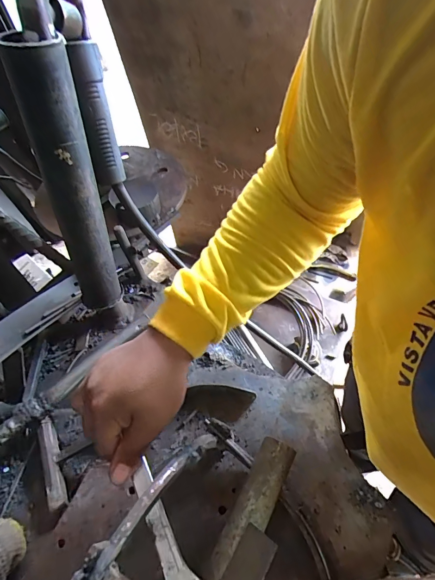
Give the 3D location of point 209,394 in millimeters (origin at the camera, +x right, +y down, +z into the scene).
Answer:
(-10, 122, 421)

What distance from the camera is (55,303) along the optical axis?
499 mm

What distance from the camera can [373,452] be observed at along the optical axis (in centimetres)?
36.8

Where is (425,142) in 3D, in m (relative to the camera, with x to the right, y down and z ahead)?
(0.107, -0.076, 0.185)

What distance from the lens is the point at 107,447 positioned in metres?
0.31

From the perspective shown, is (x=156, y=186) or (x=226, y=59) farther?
(x=226, y=59)

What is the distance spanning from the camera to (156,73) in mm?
874

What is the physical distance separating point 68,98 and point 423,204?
284 millimetres

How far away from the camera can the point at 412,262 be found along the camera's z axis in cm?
23.9

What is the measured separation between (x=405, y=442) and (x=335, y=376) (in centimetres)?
44.7

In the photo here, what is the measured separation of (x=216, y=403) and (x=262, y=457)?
0.313ft

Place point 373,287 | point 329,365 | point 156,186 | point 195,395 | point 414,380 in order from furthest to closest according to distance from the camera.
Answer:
point 329,365
point 156,186
point 195,395
point 373,287
point 414,380

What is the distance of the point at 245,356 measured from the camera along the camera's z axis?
1.536 ft

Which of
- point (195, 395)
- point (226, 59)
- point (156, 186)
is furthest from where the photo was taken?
point (226, 59)

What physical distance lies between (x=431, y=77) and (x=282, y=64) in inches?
30.40

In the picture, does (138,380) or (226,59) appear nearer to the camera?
(138,380)

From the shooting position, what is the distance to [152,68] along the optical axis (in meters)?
0.86

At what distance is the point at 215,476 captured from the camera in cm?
37.4

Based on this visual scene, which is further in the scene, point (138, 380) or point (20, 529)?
point (20, 529)

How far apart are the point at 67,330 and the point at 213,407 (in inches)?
10.04

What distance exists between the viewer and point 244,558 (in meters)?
0.25

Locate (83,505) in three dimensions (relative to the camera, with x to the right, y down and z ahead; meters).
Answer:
(-0.138, 0.223, 0.371)

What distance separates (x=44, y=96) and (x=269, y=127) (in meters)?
0.79
